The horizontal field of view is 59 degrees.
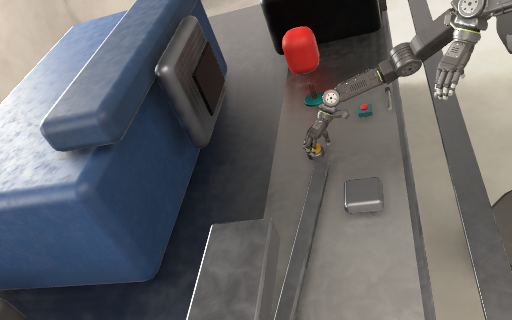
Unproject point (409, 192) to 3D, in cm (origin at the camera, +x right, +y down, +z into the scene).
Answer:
(52.9, 11.2, 157.0)

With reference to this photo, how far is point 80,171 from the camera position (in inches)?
54.14

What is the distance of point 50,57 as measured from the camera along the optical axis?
2.251 m

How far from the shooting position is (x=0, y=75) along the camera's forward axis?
17.511 ft

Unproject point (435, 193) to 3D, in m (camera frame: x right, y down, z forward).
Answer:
(1.028, 0.192, 2.607)

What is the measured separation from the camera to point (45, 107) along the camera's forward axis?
5.951 feet

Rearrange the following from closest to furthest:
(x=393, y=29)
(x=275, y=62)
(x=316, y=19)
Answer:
1. (x=316, y=19)
2. (x=275, y=62)
3. (x=393, y=29)

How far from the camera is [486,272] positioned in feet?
4.458

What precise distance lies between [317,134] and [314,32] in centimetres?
91.2

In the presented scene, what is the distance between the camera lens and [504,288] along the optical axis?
4.288 feet

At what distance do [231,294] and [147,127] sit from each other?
91.3cm

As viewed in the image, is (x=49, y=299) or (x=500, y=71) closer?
(x=49, y=299)

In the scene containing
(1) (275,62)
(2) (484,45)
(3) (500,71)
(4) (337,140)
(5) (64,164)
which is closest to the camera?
(5) (64,164)

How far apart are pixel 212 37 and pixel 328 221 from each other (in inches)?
52.39

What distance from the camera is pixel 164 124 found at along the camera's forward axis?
180.4cm

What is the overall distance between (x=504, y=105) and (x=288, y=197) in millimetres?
2028

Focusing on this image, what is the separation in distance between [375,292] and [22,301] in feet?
4.410

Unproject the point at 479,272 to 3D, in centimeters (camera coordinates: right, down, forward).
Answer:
(67.0, 33.7, 136.5)

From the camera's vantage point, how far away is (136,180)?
156.4 cm

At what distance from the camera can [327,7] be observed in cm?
232.0

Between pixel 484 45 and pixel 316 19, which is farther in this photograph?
pixel 484 45

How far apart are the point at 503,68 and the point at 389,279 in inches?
101.06

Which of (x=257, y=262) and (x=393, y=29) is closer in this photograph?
(x=257, y=262)
